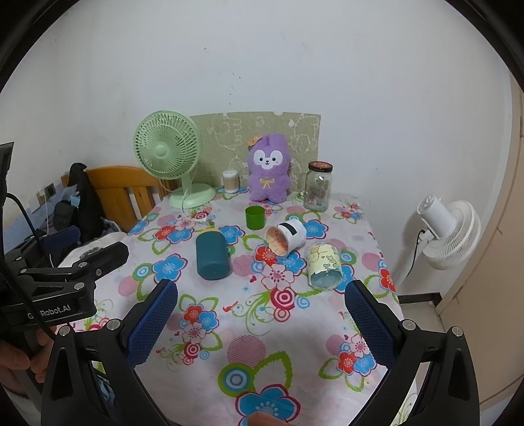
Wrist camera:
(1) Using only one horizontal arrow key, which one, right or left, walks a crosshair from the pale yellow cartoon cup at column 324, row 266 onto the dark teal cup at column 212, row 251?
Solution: left
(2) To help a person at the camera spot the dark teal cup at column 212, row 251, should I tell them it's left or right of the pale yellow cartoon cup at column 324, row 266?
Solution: left
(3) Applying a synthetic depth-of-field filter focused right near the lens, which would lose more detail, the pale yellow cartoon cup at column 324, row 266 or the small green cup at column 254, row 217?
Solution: the small green cup
